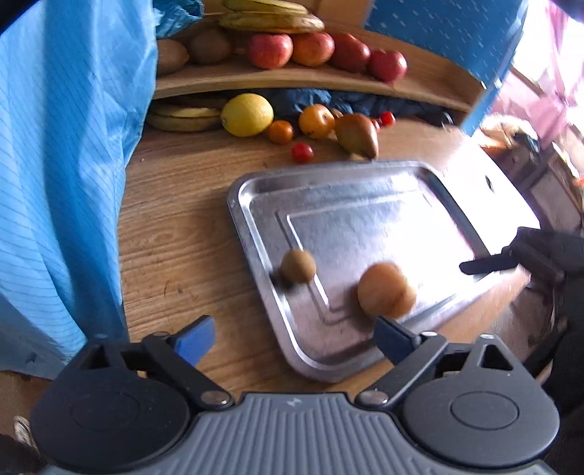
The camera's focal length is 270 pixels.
What is the distance between the camera and the curved wooden shelf @ 292,79? Round it. Reply in plain English. Answer: 30 cm from the camera.
What's the length of the vector from the spot at pixel 192,71 to the curved wooden shelf @ 292,79? Round it. Reply in plain English. Answer: 13 cm
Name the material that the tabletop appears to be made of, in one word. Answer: Wood
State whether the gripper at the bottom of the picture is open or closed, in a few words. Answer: It is open
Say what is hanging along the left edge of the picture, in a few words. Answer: A blue cloth
